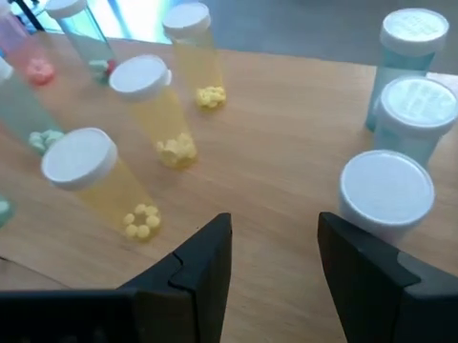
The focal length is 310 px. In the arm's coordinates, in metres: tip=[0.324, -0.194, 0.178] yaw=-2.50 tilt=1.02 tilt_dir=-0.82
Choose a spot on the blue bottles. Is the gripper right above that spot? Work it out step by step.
Blue bottles: pixel (387, 194)
Spot straight below the gripper: (289, 266)
Offset right in the picture ≈ 0.032 m
Offset up in the picture ≈ -0.004 m
Picture right, in the arm's axes = (cos(yaw), sin(yaw)) = (cos(-2.50), sin(-2.50)) = (-0.801, -0.598)
Picture up, in the arm's axes = (-sin(yaw), cos(yaw)) = (0.598, -0.801)
Move = offset right * picture right + offset up * picture up = 0.032 * (-0.801, -0.598) + (-0.004) * (0.598, -0.801) = (-0.028, -0.016) m
Target = tip + move = (0.324, -0.194) + (-0.028, -0.016) = (0.296, -0.210) m
Length of the move = sqrt((-0.028)^2 + (-0.016)^2) = 0.032 m
Lined up (within 0.02 m)? 0.032 >= 0.02, so no
